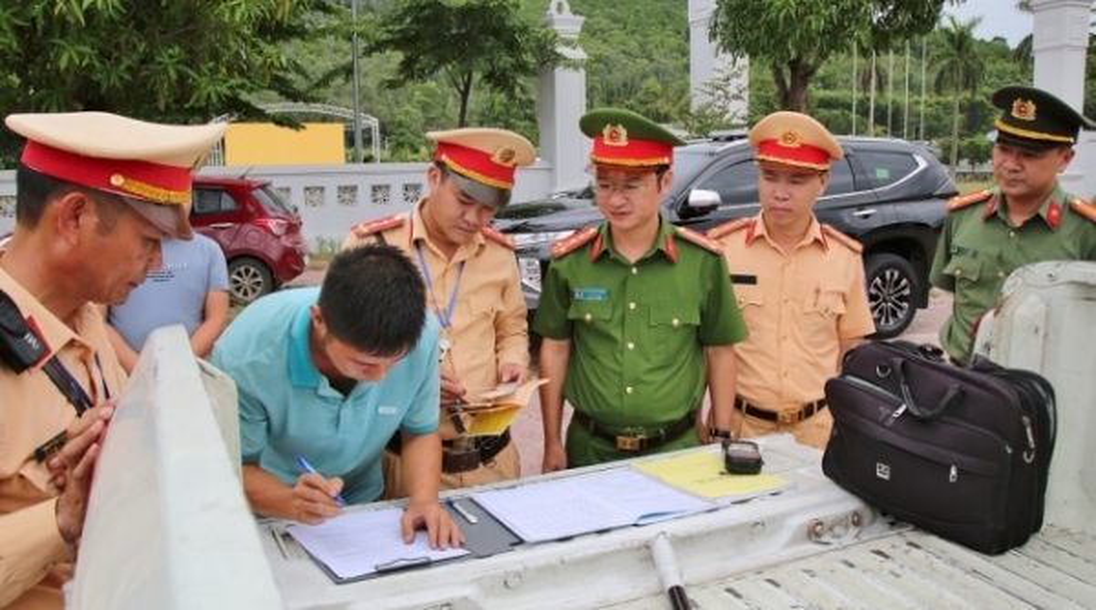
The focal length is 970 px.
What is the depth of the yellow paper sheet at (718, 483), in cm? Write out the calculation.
Opposite edges: (634, 464), (788, 482)
True size across the view ≈ 32.5 cm
Apparent size = √((788 - 634)² + (482 - 464)²) = 155 px
Distance = focal length × true size / apparent size = 970 × 32.5 / 155 = 203.4 cm
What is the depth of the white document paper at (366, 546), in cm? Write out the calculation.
Opposite edges: (287, 527), (467, 553)
True size across the view ≈ 31.6 cm
Apparent size = √((467 - 287)² + (553 - 527)²) = 182 px
Distance = focal length × true size / apparent size = 970 × 31.6 / 182 = 168.4 cm
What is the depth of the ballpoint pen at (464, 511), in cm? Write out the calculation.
Opposite edges: (448, 498), (477, 523)
True size across the view ≈ 7.3 cm
Apparent size = √((477 - 448)² + (523 - 498)²) = 38 px
Distance = focal length × true size / apparent size = 970 × 7.3 / 38 = 186.3 cm
